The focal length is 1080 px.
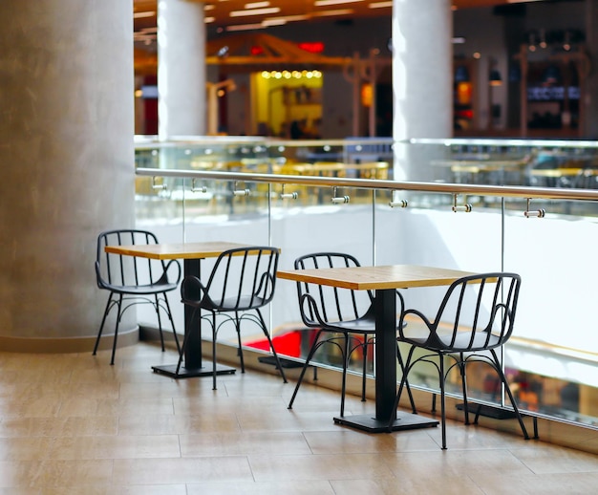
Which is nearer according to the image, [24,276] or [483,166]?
[24,276]

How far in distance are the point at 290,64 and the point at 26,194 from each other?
70.1 ft

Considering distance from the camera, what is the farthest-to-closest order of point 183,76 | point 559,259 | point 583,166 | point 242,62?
point 242,62 > point 183,76 > point 583,166 > point 559,259

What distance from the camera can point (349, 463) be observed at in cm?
453

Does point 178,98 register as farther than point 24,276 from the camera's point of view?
Yes

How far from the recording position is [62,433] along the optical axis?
16.7ft

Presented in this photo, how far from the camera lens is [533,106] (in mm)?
23406

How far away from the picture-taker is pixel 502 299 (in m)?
5.23

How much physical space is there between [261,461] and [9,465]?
1056 mm

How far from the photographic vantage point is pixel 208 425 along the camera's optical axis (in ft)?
17.2

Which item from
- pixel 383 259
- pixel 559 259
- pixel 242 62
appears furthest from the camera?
pixel 242 62

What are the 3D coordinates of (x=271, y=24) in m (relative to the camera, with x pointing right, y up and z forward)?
(-0.68, 5.59, 27.05)

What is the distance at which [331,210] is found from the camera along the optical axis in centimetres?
752

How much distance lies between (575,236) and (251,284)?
2916 millimetres

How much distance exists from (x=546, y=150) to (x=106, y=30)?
726cm

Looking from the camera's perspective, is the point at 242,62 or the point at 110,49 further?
the point at 242,62

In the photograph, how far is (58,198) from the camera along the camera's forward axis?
7301 millimetres

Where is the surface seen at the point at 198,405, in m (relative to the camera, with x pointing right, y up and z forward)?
(-0.53, -0.83, 5.69)

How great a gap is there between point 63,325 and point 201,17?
1471 centimetres

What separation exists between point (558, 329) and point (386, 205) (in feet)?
4.93

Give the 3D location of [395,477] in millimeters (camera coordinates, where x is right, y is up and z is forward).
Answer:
(390, -924, 4340)

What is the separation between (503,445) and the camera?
15.9 feet

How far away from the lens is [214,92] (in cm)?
2877
